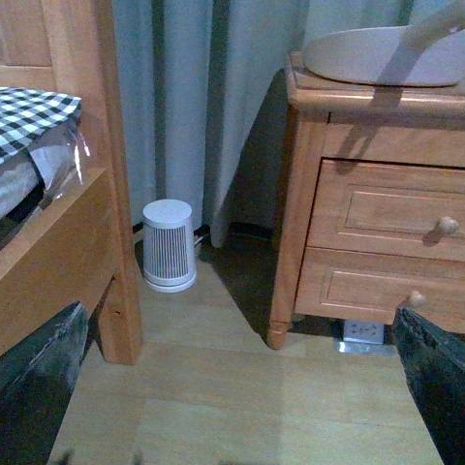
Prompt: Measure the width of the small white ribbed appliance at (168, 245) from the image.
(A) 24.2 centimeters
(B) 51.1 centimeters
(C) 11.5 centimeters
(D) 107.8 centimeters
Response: (C)

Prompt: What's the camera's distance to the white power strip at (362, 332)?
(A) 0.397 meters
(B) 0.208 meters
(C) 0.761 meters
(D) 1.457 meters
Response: (C)

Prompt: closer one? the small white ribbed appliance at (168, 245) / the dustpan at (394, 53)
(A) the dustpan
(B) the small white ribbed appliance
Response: (A)

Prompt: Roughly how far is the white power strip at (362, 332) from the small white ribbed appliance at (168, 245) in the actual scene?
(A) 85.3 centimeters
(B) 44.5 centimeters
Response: (B)

